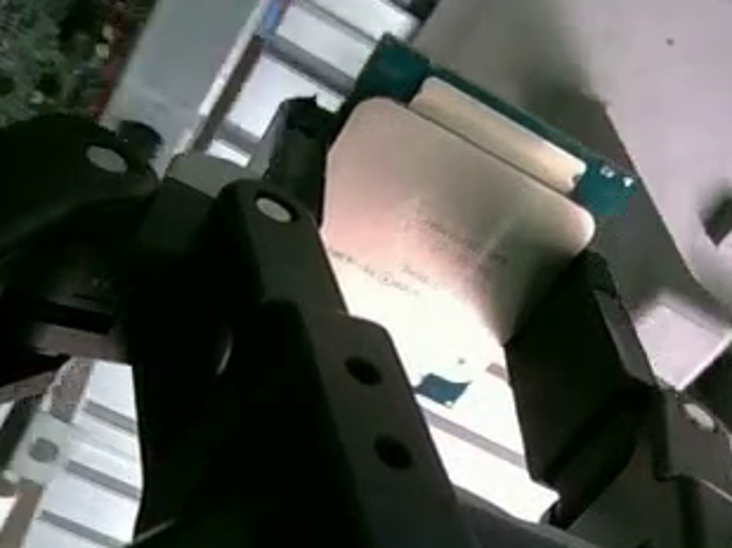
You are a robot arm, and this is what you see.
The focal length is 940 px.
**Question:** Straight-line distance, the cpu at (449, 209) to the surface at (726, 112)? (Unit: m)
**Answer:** Looks like 0.244 m.

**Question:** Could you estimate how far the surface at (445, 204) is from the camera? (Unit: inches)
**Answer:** Somewhere near 5.7 in.

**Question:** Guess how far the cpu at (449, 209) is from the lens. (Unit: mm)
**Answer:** The depth is 146 mm.

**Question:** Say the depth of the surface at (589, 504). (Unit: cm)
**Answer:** Approximately 12.2 cm.

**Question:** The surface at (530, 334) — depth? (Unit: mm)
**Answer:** Around 153 mm.

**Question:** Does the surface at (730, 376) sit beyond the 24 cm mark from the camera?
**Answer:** Yes.

